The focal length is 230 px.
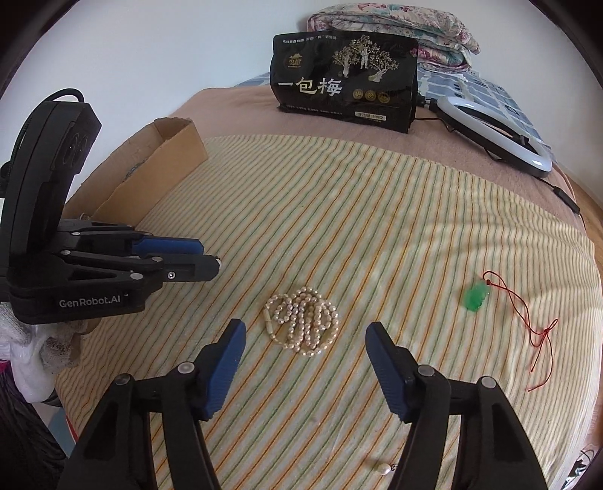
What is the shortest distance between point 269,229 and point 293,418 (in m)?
0.152

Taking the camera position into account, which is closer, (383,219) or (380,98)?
(383,219)

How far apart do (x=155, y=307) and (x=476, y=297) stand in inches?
10.57

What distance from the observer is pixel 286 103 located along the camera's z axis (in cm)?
33.7

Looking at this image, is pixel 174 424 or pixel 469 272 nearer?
pixel 174 424

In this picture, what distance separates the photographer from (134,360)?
5.97 inches

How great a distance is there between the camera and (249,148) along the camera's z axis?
28.8 cm

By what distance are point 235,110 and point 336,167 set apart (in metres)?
0.324

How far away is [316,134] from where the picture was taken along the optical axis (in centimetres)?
28.9

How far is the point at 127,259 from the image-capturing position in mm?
102

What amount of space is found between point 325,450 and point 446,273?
0.153 metres

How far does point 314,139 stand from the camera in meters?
0.269

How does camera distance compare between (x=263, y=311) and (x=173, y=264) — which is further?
(x=263, y=311)

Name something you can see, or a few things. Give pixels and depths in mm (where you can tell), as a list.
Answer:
- green pendant (476, 297): 140 mm
- coiled pearl necklace (301, 320)

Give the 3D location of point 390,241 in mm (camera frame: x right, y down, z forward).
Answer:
(71, -17, 178)

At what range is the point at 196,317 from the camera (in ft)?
0.547

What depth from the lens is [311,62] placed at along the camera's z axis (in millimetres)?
261

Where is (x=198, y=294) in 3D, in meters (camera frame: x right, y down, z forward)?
(-0.086, 0.027, 0.177)
